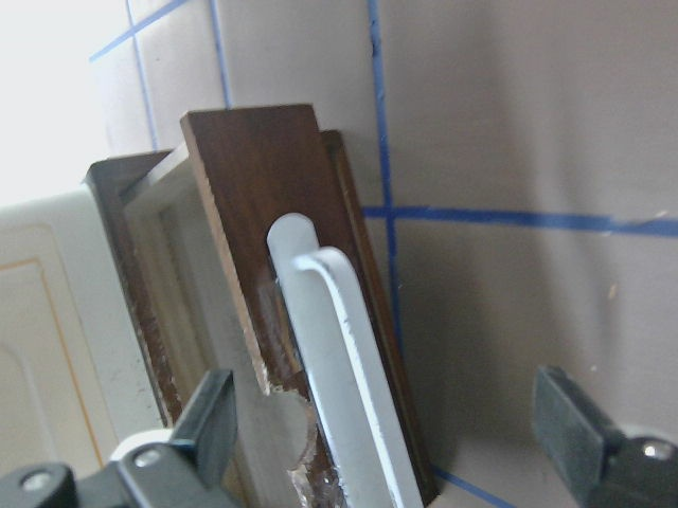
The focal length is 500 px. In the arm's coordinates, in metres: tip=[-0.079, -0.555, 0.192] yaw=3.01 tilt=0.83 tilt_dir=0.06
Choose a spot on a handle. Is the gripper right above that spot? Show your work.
Handle: at (340, 369)
Spot straight below the gripper: (624, 238)
Error right in the image ≈ -0.074 m
Error up in the image ≈ -0.054 m
Image right, in the arm's axes = (cos(yaw), sin(yaw)) = (cos(3.01), sin(3.01)) = (-0.991, 0.131)
Image up, in the arm's axes = (-sin(yaw), cos(yaw)) = (-0.131, -0.991)
Move = error right · image right + error up · image up = -0.074 · (-0.991, 0.131) + (-0.054) · (-0.131, -0.991) = (0.080, 0.044) m
Goal = tip + move = (-0.079, -0.555) + (0.080, 0.044) = (0.001, -0.511) m
Distance to move = √(0.080² + 0.044²) = 0.091 m
Lined up (within 0.02 m)? 0.091 ≥ 0.02, so no
